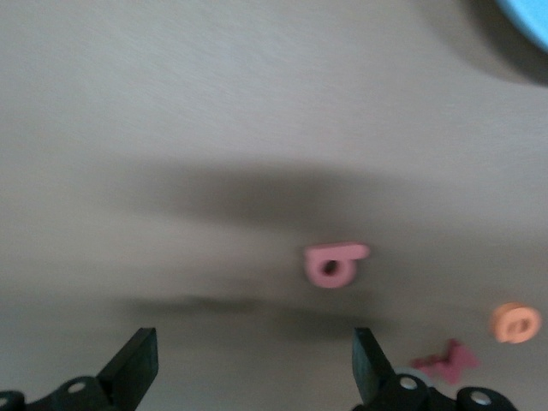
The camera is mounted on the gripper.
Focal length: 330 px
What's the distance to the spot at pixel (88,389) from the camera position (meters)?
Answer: 0.102 m.
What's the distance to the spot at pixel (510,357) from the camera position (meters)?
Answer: 0.219 m.
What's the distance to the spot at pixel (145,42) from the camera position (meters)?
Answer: 0.161 m.
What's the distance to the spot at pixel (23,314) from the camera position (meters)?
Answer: 0.189 m.
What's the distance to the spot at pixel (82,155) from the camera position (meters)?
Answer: 0.171 m.
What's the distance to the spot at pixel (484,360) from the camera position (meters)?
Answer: 0.218 m.
